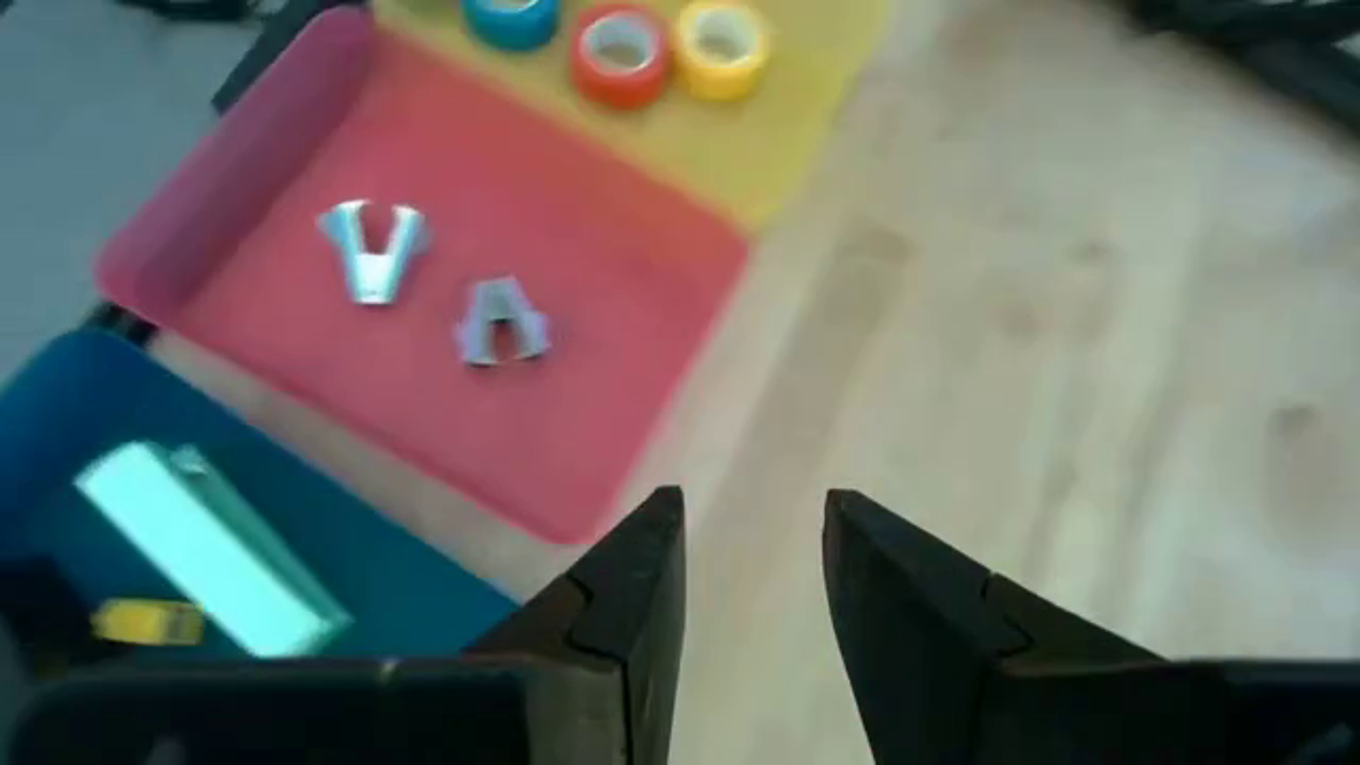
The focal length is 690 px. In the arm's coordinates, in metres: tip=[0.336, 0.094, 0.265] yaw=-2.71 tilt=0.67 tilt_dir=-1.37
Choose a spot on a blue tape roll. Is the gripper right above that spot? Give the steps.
Blue tape roll: pixel (517, 30)
Going straight down, the gripper lands at: (613, 577)
Offset right in the picture ≈ -0.072 m
Offset up in the picture ≈ 0.323 m
Picture right, in the arm's axes = (cos(yaw), sin(yaw)) = (cos(-2.71), sin(-2.71)) = (-0.908, -0.418)
Picture up, in the arm's axes = (-sin(yaw), cos(yaw)) = (0.418, -0.908)
Move = offset right × picture right + offset up × picture up = -0.072 × (-0.908, -0.418) + 0.323 × (0.418, -0.908) = (0.200, -0.263) m
New position = tip + move = (0.336, 0.094) + (0.200, -0.263) = (0.536, -0.169) m
Distance to move = √(0.200² + (-0.263)²) = 0.330 m
Lined up (within 0.02 m)? 0.330 ≥ 0.02, so no
